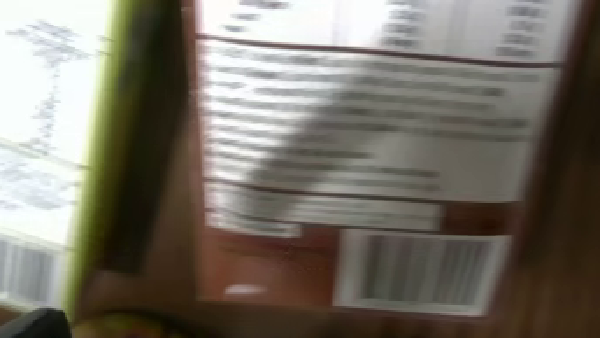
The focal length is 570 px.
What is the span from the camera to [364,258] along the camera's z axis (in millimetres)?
137

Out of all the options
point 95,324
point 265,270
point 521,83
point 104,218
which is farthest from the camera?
point 95,324

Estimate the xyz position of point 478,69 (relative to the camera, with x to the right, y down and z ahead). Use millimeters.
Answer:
(34, -19, 106)

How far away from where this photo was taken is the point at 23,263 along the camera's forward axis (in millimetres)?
155

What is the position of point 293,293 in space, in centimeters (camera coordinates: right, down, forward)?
(-0.1, 3.1, 14.7)

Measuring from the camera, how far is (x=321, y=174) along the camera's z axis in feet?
0.404

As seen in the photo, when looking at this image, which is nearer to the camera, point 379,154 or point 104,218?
point 379,154

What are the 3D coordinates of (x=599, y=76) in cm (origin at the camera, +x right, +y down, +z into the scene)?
(7.2, -2.2, 13.2)

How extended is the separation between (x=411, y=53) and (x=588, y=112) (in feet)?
0.199

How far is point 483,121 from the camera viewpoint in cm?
11.2

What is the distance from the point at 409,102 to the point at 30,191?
9.3 cm

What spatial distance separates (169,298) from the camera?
0.628 feet

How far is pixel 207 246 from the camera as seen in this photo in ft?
0.466

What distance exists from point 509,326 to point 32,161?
5.74 inches

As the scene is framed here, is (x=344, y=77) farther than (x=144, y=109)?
No

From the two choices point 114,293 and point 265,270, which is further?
point 114,293

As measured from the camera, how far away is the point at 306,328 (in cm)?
19.1

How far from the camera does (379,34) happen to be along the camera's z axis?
104 mm

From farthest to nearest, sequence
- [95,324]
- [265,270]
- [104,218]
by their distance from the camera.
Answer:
1. [95,324]
2. [104,218]
3. [265,270]

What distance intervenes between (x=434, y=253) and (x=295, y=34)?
6.2 cm

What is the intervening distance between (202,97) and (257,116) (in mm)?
12

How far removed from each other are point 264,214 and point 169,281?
0.228 feet

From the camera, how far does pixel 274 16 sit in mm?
105
